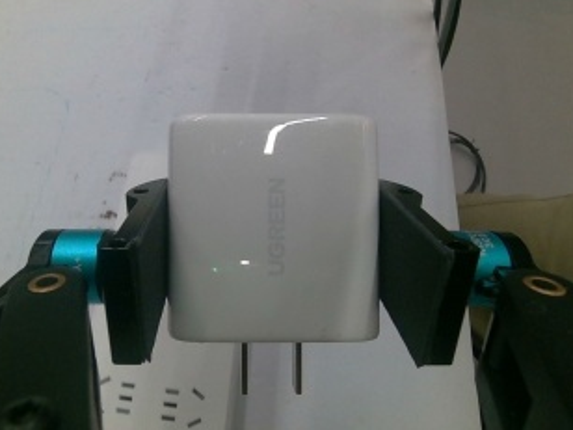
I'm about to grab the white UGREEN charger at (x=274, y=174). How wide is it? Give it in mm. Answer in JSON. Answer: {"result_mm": 48}
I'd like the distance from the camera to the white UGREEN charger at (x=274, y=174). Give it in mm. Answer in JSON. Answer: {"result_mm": 91}
